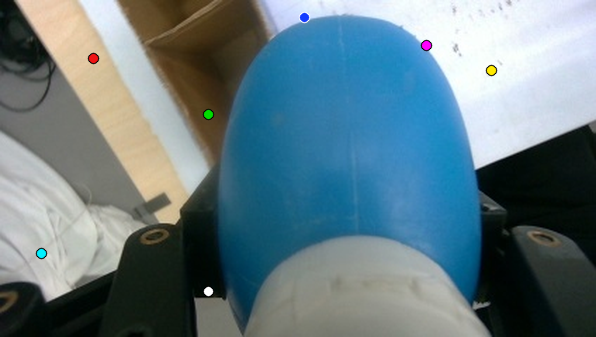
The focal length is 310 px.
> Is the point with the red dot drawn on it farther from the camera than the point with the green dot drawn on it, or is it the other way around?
point with the red dot drawn on it
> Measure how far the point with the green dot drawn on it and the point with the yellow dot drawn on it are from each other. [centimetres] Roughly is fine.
35
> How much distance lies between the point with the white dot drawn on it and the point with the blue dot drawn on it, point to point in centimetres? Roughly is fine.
37
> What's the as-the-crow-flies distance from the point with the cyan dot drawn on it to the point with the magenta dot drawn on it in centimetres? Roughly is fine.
148
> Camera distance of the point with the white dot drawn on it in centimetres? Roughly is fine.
8
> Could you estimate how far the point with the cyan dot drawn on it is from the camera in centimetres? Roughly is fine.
117
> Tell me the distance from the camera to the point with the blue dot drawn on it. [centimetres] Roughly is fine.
38
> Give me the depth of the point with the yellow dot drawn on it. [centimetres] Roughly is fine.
38
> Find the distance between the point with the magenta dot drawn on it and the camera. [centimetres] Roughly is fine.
38
